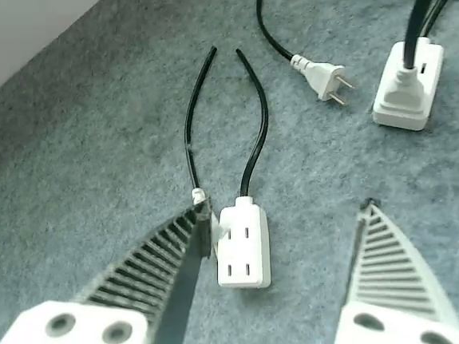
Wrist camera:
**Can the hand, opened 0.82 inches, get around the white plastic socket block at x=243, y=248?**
No.

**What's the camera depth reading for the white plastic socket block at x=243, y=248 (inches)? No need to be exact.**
About 9 inches.

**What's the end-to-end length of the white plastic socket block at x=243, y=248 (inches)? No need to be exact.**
About 2 inches.

